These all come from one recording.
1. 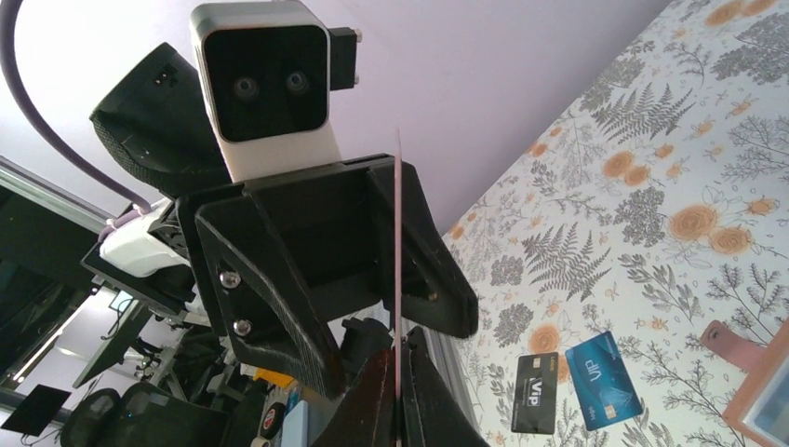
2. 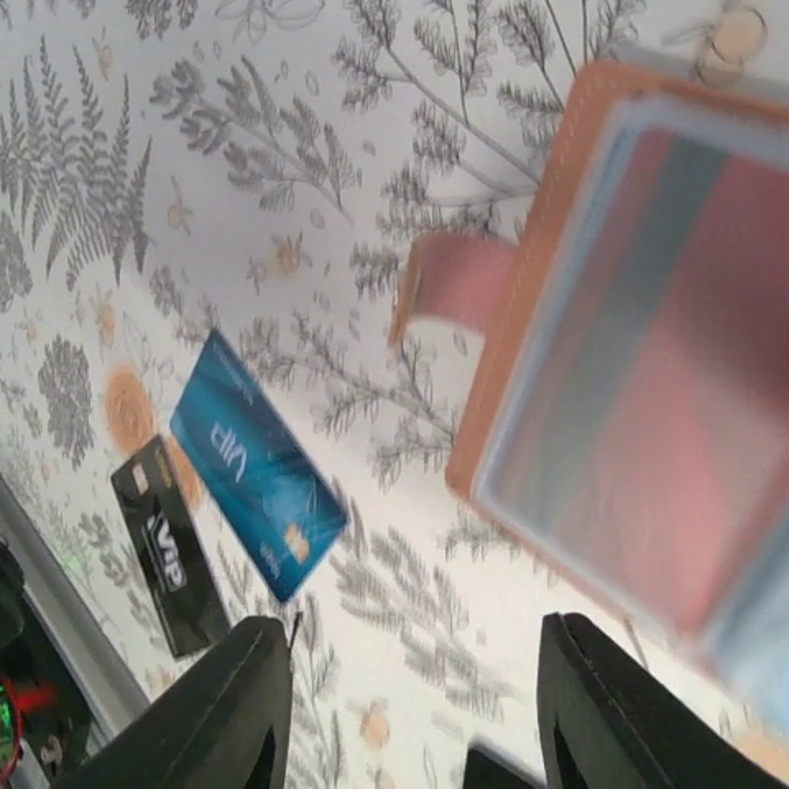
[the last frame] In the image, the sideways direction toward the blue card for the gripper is left.
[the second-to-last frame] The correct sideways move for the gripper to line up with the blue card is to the right.
